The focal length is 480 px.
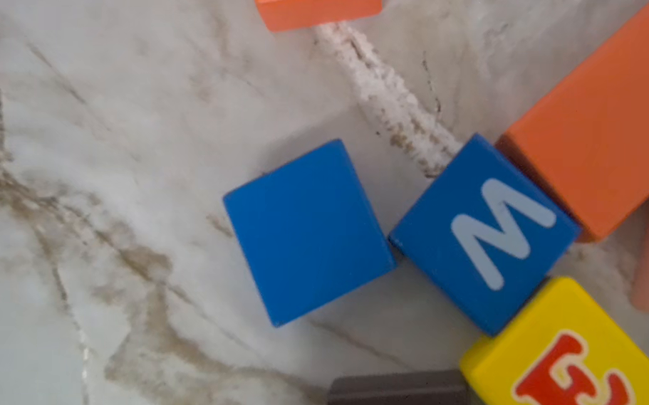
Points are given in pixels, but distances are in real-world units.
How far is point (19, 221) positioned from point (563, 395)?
13.4 centimetres

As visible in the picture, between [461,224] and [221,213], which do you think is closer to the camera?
[461,224]

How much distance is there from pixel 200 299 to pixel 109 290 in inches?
0.92

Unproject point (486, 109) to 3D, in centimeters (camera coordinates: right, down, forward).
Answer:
(4.1, -2.2, 11.6)

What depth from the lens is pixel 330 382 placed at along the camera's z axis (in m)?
0.114

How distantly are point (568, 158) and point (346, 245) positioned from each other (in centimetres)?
5.1

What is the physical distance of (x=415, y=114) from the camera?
118 millimetres

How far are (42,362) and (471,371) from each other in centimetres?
10.3

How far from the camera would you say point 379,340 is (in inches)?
4.47

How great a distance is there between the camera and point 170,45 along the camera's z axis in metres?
0.130

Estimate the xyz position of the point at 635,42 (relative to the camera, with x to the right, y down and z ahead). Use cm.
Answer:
(6.8, -3.3, 9.8)

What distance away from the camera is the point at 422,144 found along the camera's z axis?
0.117 metres

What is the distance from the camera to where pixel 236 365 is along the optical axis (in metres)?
0.118

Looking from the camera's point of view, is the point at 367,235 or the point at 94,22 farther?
the point at 94,22

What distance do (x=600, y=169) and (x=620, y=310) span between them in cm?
3.3

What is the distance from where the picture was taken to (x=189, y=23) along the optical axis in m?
0.130

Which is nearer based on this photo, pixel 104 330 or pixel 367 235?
pixel 367 235

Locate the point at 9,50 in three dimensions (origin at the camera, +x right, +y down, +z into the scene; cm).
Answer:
(-8.2, -3.8, 13.7)

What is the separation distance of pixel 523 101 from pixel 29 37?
13.0 centimetres

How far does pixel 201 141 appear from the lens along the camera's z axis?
126mm

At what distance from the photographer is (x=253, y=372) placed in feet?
0.384
